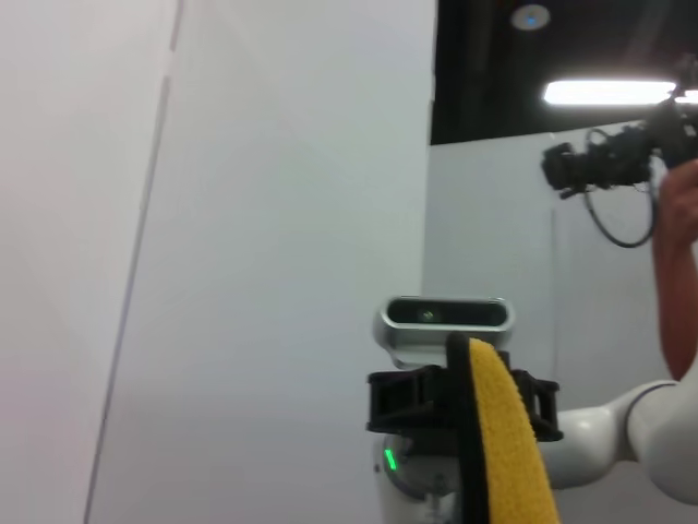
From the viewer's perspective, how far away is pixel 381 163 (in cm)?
96.2

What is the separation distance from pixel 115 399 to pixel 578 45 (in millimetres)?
3730

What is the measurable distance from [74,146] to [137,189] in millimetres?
167

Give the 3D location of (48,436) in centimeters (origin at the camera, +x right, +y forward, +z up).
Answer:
(-32.5, 74.4, -19.0)

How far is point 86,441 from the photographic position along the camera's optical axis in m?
0.824

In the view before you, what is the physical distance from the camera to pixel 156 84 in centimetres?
99.6

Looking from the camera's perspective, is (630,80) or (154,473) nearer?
(154,473)

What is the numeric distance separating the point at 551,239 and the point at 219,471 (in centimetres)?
89.3

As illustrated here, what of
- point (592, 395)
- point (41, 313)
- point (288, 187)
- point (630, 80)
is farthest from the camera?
point (630, 80)

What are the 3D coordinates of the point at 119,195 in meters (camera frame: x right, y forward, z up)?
(-0.298, 0.895, 0.093)

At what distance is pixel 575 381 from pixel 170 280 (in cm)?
81.8

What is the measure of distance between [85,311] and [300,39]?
20.35 inches

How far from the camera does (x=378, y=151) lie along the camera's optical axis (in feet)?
3.173

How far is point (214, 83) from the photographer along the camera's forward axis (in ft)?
3.288

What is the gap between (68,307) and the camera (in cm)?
77.9

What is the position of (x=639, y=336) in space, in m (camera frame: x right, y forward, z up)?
(0.586, 1.319, -0.141)

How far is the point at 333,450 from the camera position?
83.8 cm

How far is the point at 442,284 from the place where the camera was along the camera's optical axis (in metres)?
1.408

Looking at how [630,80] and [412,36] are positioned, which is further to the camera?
[630,80]

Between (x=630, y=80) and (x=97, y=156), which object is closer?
(x=97, y=156)

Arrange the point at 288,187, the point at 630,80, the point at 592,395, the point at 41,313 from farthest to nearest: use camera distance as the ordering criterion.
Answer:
1. the point at 630,80
2. the point at 592,395
3. the point at 288,187
4. the point at 41,313

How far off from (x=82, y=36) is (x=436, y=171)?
90.2 centimetres

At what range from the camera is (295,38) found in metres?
1.024
